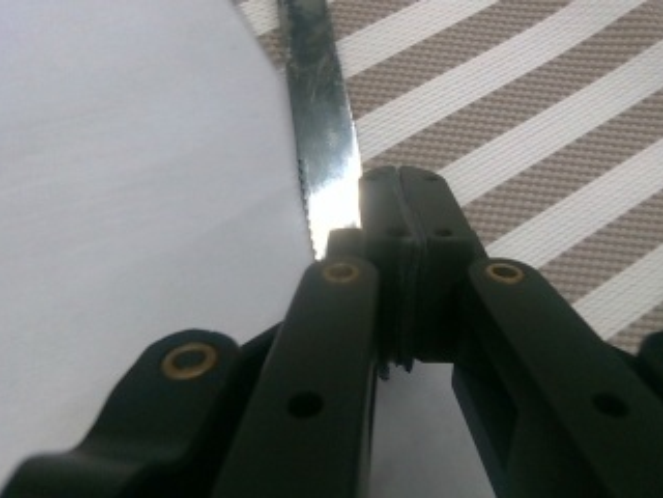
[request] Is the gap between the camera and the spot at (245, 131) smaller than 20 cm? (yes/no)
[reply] Yes
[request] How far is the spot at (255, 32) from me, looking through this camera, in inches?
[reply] 4.8 in or so.
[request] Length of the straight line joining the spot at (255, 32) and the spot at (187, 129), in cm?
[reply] Around 3.2 cm.
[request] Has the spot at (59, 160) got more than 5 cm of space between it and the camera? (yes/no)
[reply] Yes
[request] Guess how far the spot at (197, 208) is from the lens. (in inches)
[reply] 4.4 in or so.
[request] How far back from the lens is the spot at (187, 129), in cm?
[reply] I'd estimate 11.6 cm.
